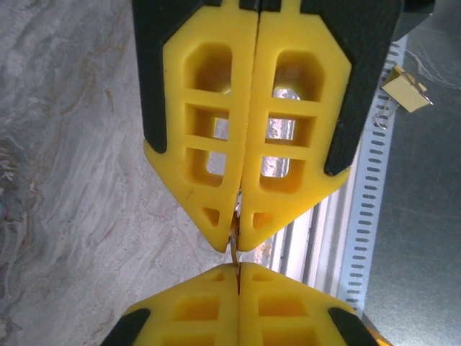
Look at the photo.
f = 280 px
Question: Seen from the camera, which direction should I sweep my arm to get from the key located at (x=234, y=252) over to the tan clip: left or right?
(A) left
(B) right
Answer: B

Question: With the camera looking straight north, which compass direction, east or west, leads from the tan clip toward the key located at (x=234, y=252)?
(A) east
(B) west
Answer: B

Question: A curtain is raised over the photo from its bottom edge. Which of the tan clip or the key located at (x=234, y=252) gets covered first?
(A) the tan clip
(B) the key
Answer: B

